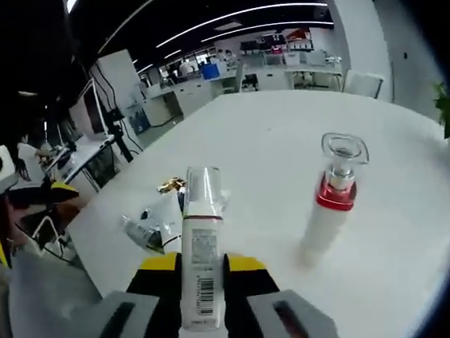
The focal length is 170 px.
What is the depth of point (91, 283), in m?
0.247
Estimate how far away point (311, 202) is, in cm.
25.1
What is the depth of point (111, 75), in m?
3.245
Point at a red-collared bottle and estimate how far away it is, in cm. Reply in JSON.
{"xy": [334, 200], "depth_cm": 10.4}
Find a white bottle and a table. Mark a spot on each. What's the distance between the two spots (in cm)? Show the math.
White bottle: at (202, 252), depth: about 10.1 cm
Table: at (270, 140), depth: about 44.3 cm
Difference in the image plane: about 24.7 cm
Depth difference = 44.3 - 10.1 = 34.2 cm
Straight-line distance = sqrt(difference in the image plane^2 + depth difference^2) = sqrt(24.7^2 + 34.2^2) = 42.2 cm
